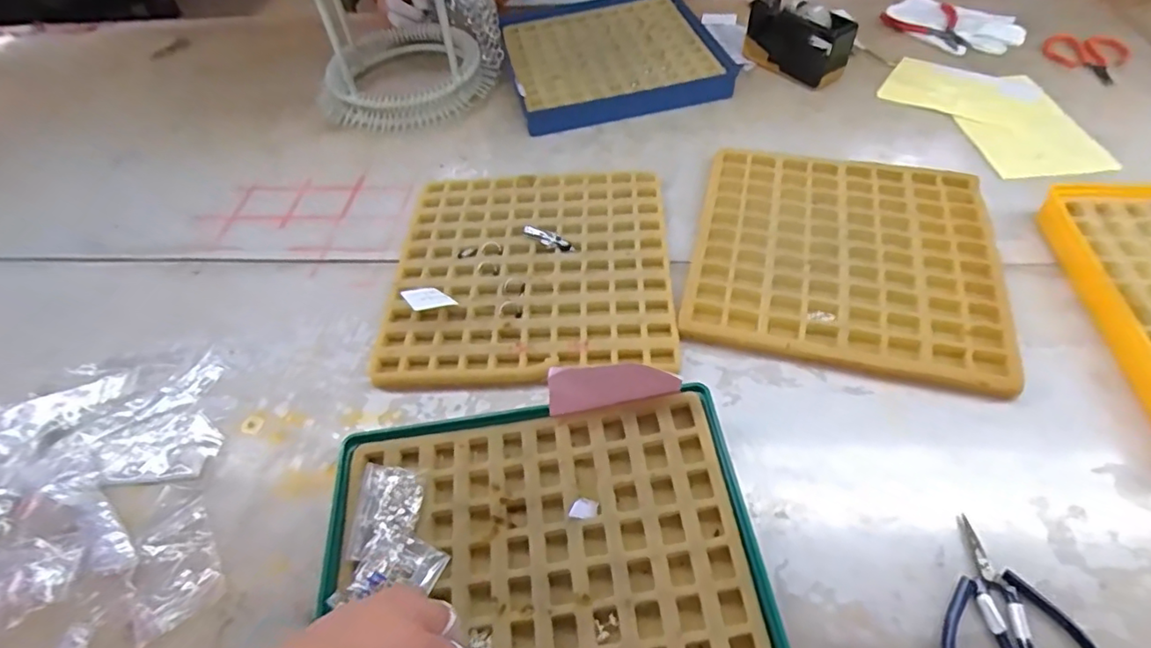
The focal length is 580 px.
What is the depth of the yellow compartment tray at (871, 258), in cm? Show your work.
Opposite edges: (680, 308), (1024, 373)
Physical size ≈ 32.9 cm
Size in the image = √((1024 − 680)² + (373 − 308)²) = 350 px
Depth = focal length × physical size ÷ size in the image = 580 × 32.9 ÷ 350 = 54.5 cm
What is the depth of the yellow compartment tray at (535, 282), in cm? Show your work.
Opposite edges: (371, 349), (680, 349)
Physical size ≈ 29.6 cm
Size in the image = 680 − 371 = 309 px
Depth = focal length × physical size ÷ size in the image = 580 × 29.6 ÷ 309 = 55.6 cm
